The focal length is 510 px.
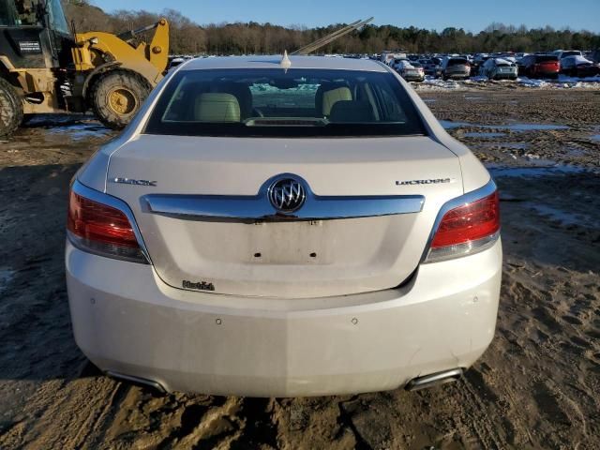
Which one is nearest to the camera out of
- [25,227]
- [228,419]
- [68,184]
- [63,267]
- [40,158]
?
[228,419]

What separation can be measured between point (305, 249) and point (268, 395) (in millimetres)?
595

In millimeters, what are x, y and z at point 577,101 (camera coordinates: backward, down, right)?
(-19344, -4695, 10586)

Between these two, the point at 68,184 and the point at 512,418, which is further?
the point at 68,184

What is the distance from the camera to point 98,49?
1131cm

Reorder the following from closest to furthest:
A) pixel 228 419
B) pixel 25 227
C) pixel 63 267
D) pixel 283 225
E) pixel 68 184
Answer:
pixel 283 225 → pixel 228 419 → pixel 63 267 → pixel 25 227 → pixel 68 184

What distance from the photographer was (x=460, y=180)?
1952 mm

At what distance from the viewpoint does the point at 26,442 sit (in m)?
2.20

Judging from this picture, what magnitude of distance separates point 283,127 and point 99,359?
1.27m

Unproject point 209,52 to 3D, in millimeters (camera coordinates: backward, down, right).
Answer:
(-35000, -11918, -6234)

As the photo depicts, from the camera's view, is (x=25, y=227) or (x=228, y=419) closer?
(x=228, y=419)

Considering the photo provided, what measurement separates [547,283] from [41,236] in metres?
4.42

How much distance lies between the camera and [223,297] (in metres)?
1.88

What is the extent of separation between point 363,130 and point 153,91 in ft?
4.08

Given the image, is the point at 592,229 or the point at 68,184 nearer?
the point at 592,229

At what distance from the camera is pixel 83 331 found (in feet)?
6.59

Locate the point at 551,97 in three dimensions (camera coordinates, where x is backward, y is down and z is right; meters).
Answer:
(-21.78, -5.49, 10.79)

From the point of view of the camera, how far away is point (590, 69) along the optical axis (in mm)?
33719

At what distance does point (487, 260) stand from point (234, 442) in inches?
52.1

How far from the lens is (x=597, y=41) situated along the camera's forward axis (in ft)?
257

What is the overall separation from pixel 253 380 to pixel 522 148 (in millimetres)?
8856

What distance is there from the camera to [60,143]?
402 inches

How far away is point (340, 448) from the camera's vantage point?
2.18 meters
